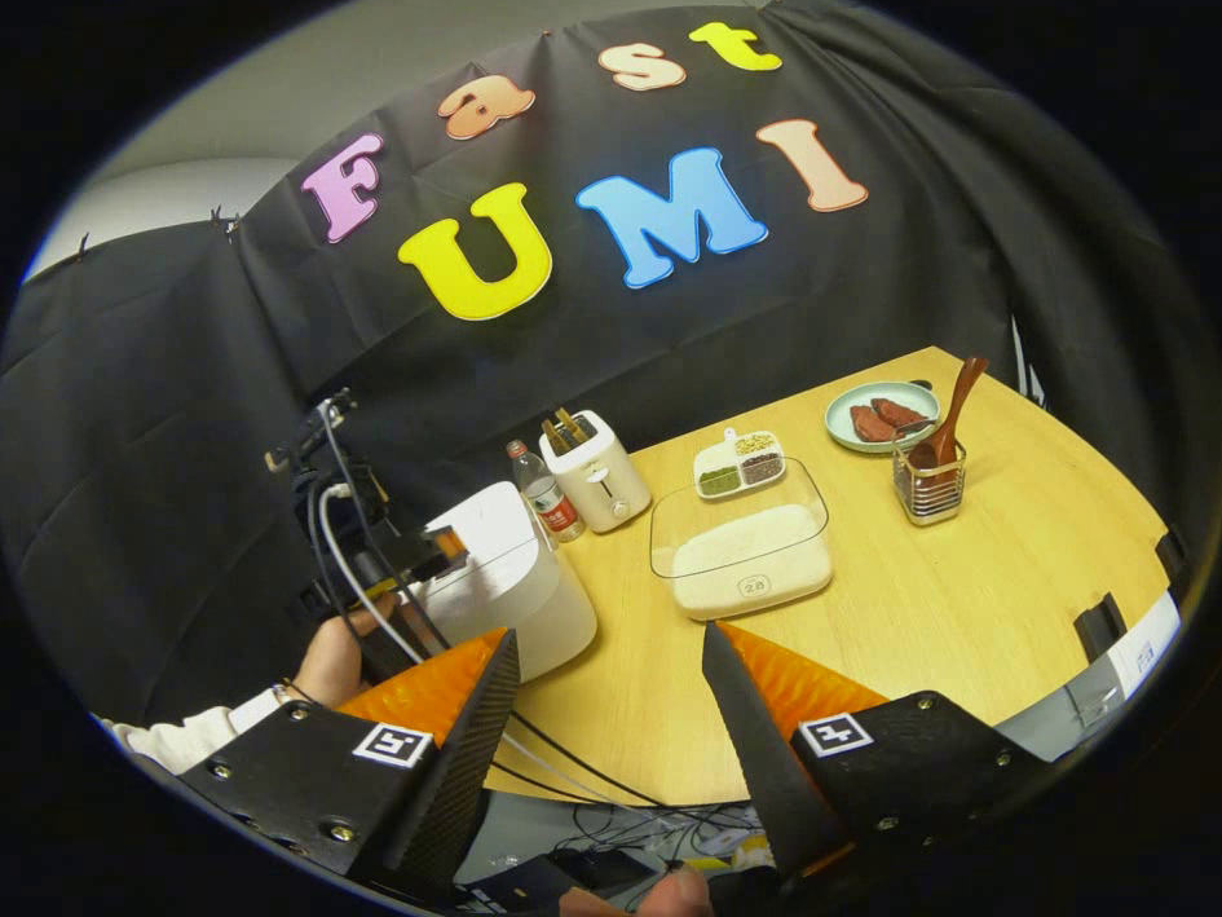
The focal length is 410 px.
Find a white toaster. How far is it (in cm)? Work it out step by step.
Location: (596, 475)
Opposite edges: (564, 491), (626, 452)
Size in the image = sqrt((626 - 564)^2 + (491 - 452)^2) = 73 px
True size: about 12.5 cm
Depth = focal length * true size / size in the image = 410 * 12.5 / 73 = 70.2 cm
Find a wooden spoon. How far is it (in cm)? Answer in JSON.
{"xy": [936, 449], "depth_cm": 36.2}
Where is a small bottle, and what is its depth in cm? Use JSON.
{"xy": [533, 481], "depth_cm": 69.2}
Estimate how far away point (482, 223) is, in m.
0.732
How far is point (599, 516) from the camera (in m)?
0.703
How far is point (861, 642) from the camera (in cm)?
32.2
